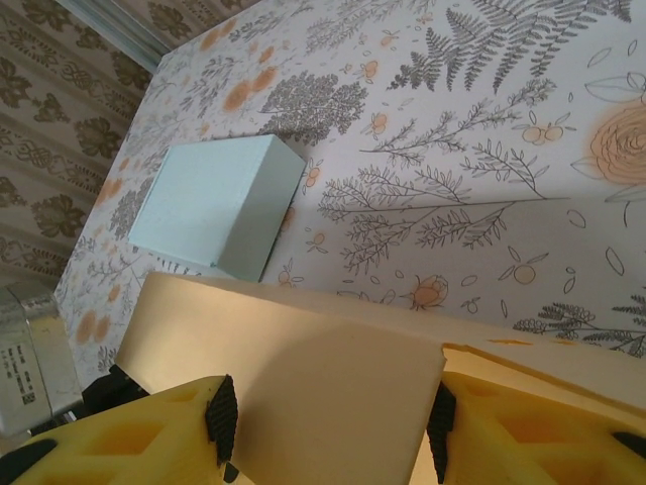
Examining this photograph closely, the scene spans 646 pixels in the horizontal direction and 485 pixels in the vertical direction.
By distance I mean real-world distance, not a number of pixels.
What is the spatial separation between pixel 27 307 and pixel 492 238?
7.64 inches

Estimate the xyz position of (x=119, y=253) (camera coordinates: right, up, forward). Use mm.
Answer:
(-240, -13, 456)

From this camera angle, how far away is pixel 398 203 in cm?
24.2

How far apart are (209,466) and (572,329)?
0.505ft

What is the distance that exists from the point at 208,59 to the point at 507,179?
45.4 cm

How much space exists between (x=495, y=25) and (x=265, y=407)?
0.875 feet

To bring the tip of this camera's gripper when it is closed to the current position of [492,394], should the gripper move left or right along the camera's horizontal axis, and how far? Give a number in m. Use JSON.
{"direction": "right", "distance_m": 0.031}

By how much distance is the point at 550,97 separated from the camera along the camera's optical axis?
0.685 feet

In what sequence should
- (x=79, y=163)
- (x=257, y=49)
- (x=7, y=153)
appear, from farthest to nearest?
(x=79, y=163)
(x=7, y=153)
(x=257, y=49)

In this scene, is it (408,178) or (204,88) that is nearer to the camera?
(408,178)

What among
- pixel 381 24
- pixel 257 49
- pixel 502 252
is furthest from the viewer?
pixel 257 49

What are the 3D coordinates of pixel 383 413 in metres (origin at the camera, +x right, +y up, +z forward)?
(0.011, -0.032, 0.073)

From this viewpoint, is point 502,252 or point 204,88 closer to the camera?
point 502,252

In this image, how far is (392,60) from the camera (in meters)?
0.30

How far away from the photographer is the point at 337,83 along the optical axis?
328 mm

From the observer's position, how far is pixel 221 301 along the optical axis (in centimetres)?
12.3

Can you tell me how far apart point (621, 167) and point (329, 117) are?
0.663 feet

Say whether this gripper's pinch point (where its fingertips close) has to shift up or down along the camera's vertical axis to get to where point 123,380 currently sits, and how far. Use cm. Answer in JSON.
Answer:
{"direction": "down", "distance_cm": 2.6}

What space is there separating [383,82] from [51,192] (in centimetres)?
54.4

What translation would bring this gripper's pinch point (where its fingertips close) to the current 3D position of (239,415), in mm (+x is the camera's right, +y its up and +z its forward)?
(-23, -8, 5)

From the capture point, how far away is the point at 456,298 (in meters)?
0.20

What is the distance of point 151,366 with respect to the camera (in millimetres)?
138

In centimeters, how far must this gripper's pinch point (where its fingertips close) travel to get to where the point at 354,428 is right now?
1.8

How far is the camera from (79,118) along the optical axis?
2.017ft

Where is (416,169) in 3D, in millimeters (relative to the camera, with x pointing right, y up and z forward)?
(56, 45, 244)

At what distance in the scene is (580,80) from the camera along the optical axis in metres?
0.20

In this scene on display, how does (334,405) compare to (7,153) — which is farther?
(7,153)
